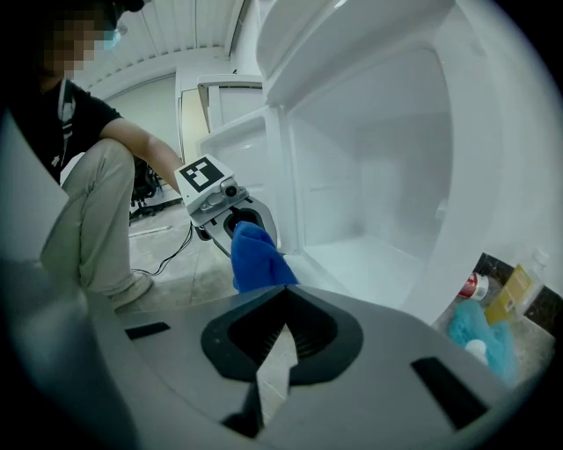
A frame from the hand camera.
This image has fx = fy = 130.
please estimate depth for the point at [221, 123]
Options: 279mm | 1071mm | 547mm
Answer: 547mm
please estimate depth for the point at [232, 174]
Options: 364mm | 61mm | 201mm | 111mm
Answer: 201mm
please estimate depth for the point at [376, 269]
Options: 213mm | 104mm
Answer: 213mm
please estimate depth for the point at [286, 231]
Options: 324mm | 1371mm | 666mm
Answer: 324mm
